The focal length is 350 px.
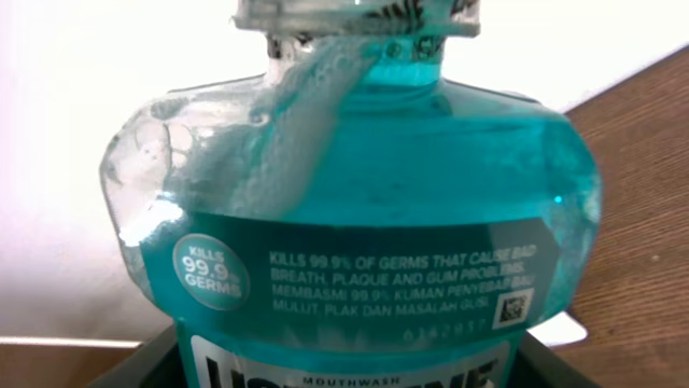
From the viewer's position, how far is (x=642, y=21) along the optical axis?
20.7 centimetres

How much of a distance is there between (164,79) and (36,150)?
0.126 meters

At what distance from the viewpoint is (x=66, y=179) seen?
0.918ft

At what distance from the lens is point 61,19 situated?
6.93 inches

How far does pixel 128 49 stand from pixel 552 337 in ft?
0.963

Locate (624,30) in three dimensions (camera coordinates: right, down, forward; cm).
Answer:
(17.3, -9.9, 21.1)

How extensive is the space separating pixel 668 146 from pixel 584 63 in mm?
72

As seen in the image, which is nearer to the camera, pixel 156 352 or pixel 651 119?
pixel 156 352

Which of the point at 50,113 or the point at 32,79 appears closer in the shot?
the point at 32,79

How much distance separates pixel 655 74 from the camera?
21.3 cm

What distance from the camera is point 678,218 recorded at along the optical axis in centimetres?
18.4

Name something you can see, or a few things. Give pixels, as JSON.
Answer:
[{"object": "bottle", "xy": [355, 205]}]

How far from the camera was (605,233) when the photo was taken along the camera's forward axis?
205 mm

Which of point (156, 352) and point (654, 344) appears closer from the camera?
point (156, 352)

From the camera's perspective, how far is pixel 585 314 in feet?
0.652

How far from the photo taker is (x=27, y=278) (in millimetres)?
424

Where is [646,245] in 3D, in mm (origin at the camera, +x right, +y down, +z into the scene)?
(167, 29, 189)
